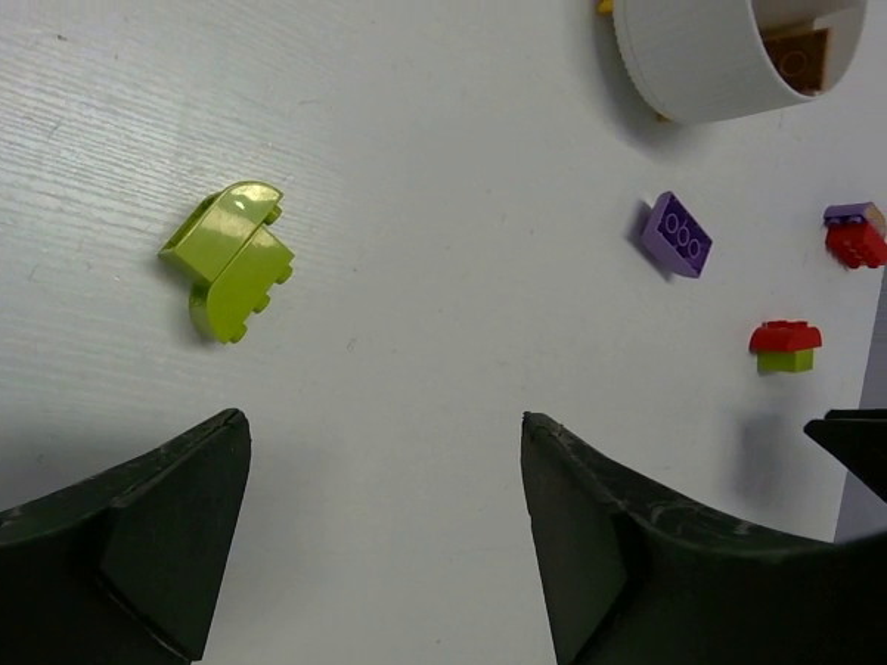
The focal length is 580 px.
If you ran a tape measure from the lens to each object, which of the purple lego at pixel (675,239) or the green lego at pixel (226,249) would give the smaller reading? The green lego.
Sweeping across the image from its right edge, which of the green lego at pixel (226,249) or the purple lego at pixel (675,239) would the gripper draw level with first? The purple lego.
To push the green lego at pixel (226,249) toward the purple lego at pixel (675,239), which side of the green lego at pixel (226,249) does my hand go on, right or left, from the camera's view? Left.
